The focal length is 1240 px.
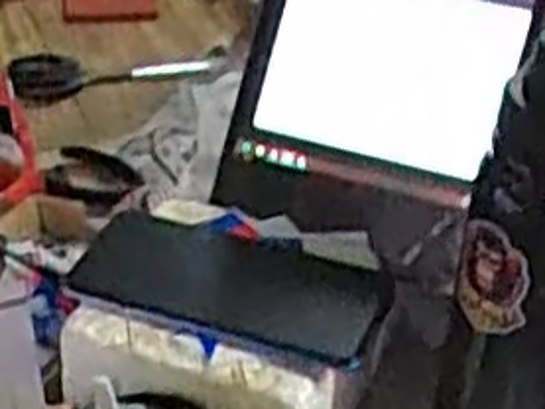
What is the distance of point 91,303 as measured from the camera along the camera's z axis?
66.0 cm

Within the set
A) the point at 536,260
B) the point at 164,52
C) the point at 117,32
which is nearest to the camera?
the point at 536,260

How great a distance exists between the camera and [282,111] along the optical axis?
76.7 cm

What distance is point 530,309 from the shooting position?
62.4 centimetres

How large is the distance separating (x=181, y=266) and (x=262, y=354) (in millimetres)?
105

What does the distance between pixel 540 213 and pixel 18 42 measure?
791 millimetres

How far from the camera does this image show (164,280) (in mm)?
734

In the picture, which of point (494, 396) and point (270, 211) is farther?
point (270, 211)

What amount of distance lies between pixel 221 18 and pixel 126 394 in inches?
26.65

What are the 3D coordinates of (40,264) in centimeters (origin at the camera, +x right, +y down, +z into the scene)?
(-14.5, 3.7, 76.3)

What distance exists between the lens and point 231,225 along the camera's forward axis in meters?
0.726

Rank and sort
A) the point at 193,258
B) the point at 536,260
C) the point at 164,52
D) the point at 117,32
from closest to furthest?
the point at 536,260 → the point at 193,258 → the point at 164,52 → the point at 117,32

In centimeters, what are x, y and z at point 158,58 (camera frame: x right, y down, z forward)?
(-10.7, -13.7, 116.0)

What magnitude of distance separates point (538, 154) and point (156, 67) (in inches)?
23.61

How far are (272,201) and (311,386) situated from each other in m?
0.156

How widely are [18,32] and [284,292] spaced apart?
2.027ft

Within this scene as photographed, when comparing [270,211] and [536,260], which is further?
[270,211]

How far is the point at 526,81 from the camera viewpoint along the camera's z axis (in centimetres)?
59.5

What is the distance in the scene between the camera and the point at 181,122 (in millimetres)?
976

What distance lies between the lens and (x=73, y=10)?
127.8 cm

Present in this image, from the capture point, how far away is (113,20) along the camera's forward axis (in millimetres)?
1326

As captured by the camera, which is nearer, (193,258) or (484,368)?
(484,368)

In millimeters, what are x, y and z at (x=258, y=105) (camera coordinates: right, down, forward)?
(-9, -60, 752)
